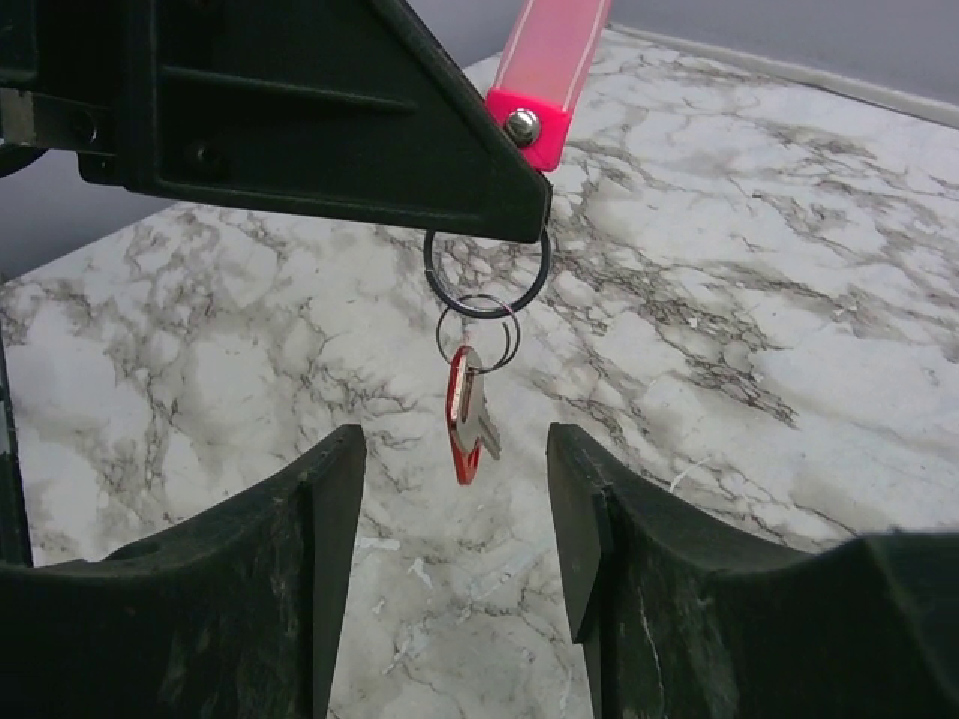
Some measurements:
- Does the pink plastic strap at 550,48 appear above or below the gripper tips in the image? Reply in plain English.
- In the image, the pink plastic strap at 550,48 is above the gripper tips.
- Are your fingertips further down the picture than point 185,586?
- No.
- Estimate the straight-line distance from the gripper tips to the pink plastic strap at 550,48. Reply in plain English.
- The Euclidean distance from the gripper fingertips to the pink plastic strap at 550,48 is 9.1 centimetres.
